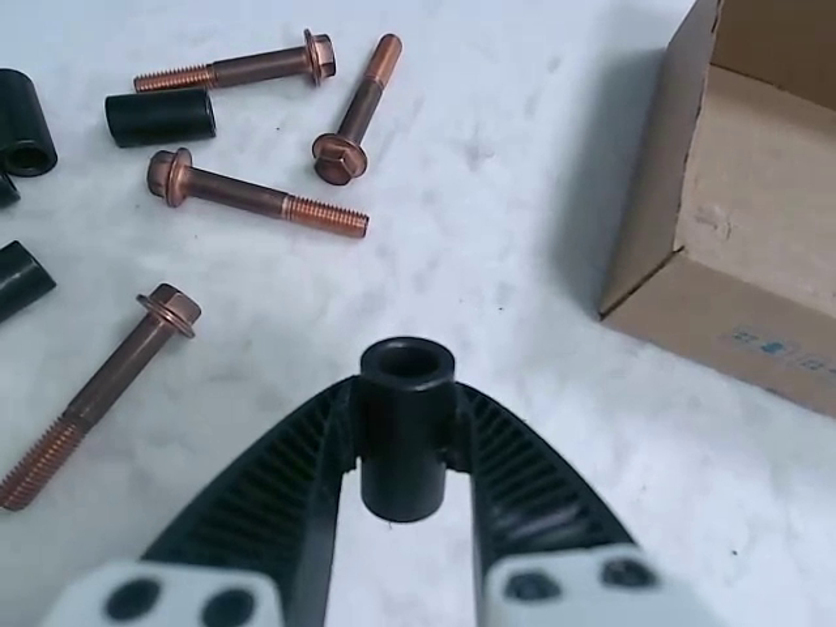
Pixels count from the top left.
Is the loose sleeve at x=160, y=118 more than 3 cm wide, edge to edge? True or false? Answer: False.
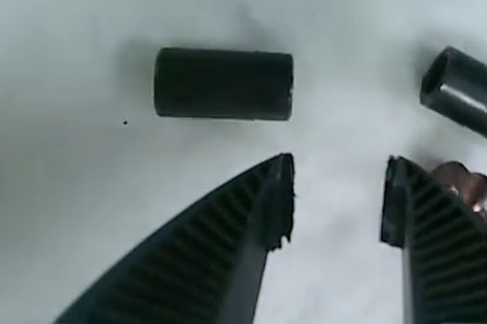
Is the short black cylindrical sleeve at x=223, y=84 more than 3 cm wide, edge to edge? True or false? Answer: False.
